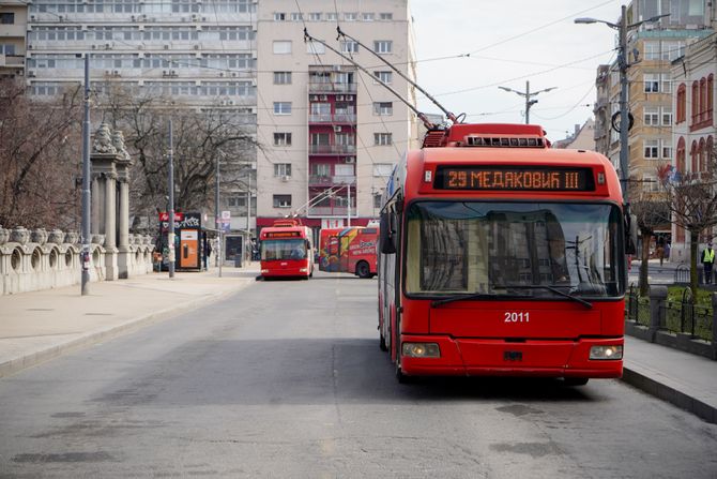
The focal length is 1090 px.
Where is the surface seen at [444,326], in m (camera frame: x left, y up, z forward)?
(-0.88, -0.88, 11.07)

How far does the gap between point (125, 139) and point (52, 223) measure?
1457cm

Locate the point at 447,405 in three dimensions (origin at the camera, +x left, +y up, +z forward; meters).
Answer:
(-0.88, -1.64, 10.76)

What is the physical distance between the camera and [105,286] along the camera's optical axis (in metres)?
39.3

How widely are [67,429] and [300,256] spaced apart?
143ft

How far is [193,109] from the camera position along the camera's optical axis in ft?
257

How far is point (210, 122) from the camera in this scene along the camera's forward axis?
68.1 m

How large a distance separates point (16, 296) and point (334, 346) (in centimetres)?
1667

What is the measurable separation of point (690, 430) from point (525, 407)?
1.74 m

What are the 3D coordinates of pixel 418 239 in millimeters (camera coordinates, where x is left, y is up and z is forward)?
(-627, 0, 11273)

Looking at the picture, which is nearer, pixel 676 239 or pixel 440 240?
pixel 440 240

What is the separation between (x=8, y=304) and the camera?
26641 mm

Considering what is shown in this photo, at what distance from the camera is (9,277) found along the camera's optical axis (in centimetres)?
3198

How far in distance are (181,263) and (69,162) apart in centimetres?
1030

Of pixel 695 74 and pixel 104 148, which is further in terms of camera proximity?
pixel 695 74

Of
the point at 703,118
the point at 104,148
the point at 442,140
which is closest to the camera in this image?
the point at 442,140

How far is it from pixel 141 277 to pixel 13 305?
79.5ft

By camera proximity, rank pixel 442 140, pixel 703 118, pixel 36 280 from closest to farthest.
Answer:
pixel 442 140, pixel 36 280, pixel 703 118

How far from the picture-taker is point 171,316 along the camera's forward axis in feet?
85.3

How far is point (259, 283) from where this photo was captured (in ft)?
163

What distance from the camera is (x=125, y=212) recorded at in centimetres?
4922

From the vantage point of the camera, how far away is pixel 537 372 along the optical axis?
1101cm
